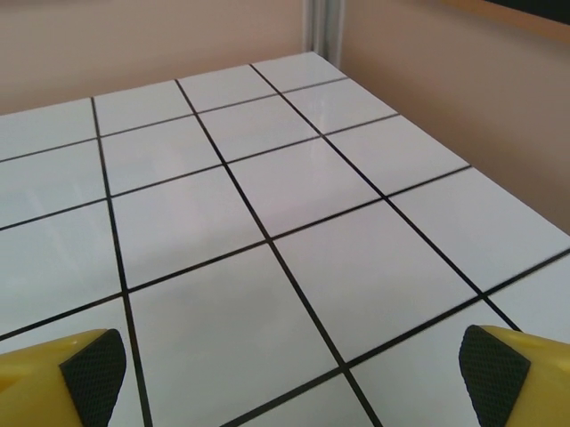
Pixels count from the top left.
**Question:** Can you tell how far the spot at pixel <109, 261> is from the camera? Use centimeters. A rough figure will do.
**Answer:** 24 centimeters

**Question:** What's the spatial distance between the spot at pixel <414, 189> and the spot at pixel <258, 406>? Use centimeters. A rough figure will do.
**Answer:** 20 centimeters

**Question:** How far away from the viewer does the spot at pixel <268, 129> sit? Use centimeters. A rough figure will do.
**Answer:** 36 centimeters

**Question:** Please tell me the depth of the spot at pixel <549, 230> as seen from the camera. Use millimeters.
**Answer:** 254 millimeters

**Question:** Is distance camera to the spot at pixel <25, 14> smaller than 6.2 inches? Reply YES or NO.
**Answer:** NO

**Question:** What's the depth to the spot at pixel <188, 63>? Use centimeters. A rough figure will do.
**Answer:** 45 centimeters

